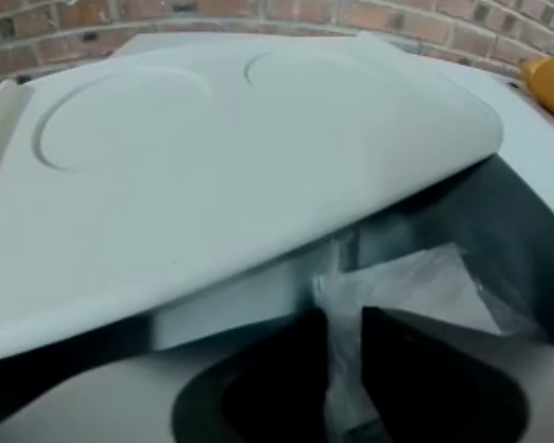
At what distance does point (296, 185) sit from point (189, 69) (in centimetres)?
10.0

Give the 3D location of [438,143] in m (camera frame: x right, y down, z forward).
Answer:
(0.077, -0.037, 0.107)

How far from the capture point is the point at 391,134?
11.0cm

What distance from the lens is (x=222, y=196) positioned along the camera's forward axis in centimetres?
8.6

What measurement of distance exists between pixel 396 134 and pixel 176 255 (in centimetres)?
10.2

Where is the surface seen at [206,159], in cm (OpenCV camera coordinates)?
(-2.6, -2.2, 9.5)

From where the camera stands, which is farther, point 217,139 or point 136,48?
point 136,48

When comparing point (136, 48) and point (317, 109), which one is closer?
point (317, 109)

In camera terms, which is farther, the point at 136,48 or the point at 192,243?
the point at 136,48

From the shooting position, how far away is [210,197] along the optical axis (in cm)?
8.5

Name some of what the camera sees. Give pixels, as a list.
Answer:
- small package [424,287]

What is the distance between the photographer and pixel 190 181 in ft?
0.29

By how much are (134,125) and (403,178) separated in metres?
0.11

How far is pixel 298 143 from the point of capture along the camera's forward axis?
106mm

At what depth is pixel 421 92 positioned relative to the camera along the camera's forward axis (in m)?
0.12

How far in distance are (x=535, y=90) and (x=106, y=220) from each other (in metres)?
0.62

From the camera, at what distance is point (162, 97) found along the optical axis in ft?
0.38

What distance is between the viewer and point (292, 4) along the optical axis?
34.6 cm
